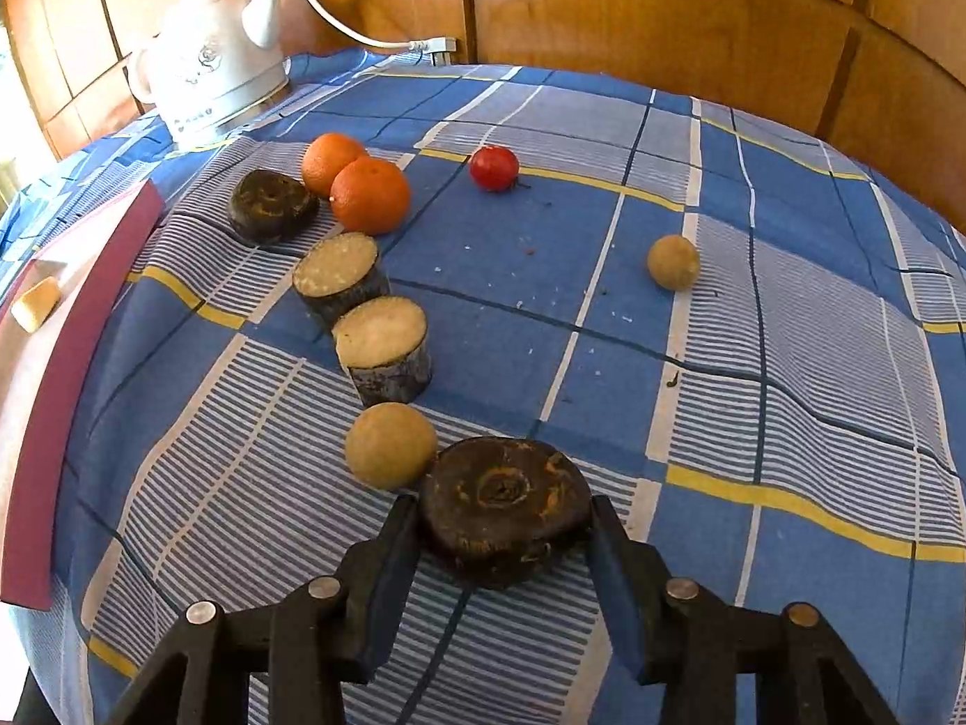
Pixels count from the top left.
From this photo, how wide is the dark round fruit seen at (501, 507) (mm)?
I'd put it at 42 mm.

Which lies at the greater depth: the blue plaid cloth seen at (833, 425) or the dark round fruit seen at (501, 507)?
The blue plaid cloth is further away.

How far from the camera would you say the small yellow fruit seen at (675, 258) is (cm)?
Looks like 16.4 cm.

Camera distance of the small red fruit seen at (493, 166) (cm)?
I'd estimate 20.1 cm.

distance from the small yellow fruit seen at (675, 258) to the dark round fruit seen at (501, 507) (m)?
I get 0.127 m.

